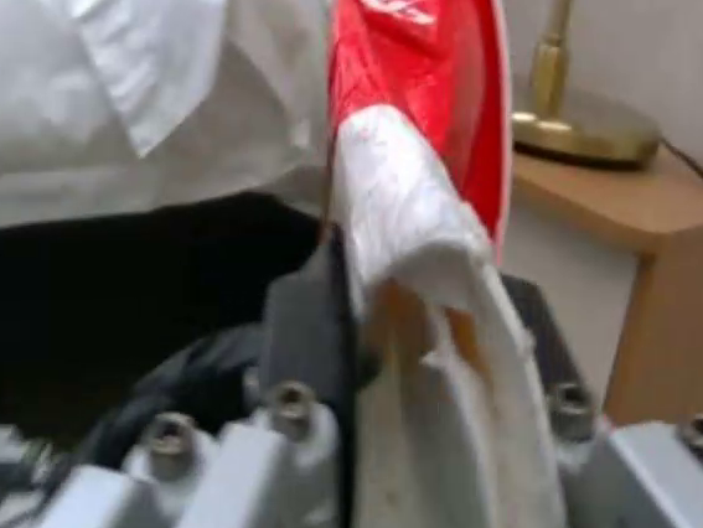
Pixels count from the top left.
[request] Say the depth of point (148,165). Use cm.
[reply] 61.3 centimetres
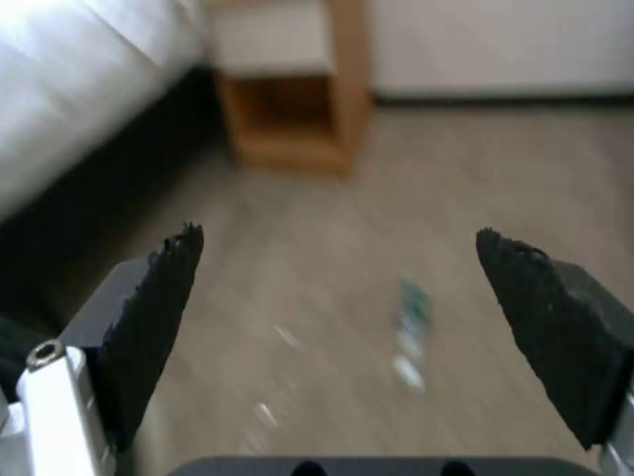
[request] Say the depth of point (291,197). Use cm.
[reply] 107.1 centimetres
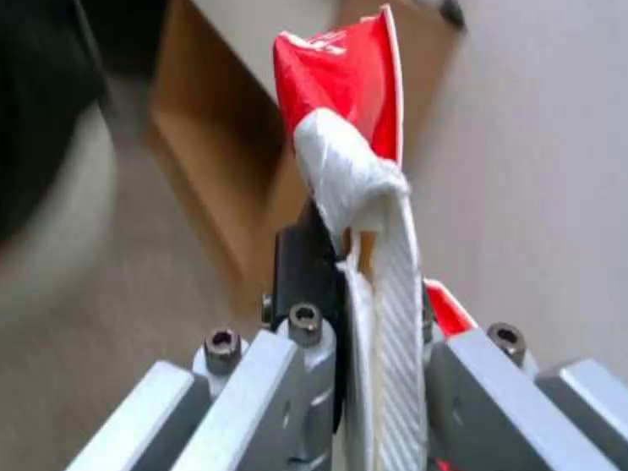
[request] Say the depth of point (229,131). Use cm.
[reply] 90.8 centimetres
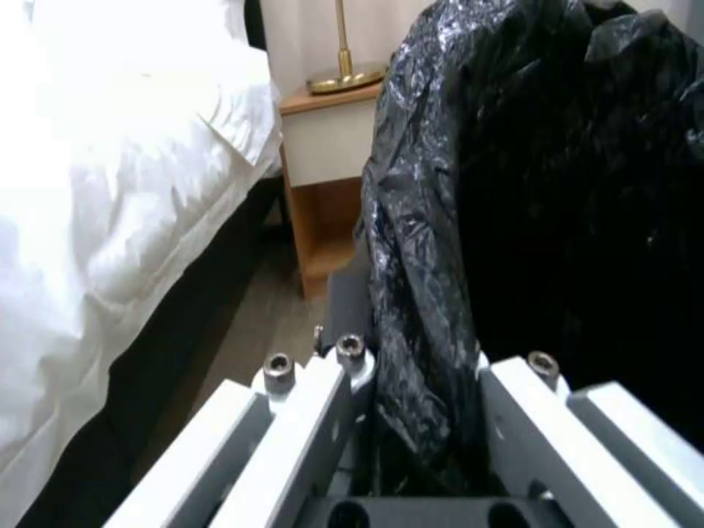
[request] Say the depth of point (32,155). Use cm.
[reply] 35.3 centimetres
